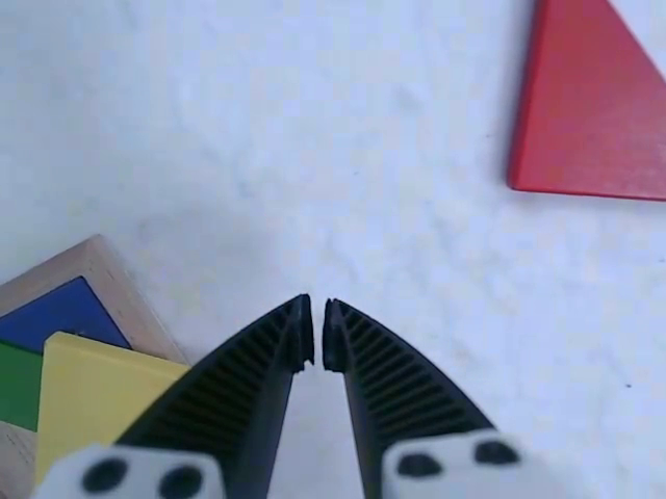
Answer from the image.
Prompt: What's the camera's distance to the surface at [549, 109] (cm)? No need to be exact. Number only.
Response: 13

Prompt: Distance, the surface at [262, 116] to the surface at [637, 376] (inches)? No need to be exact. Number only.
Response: 6

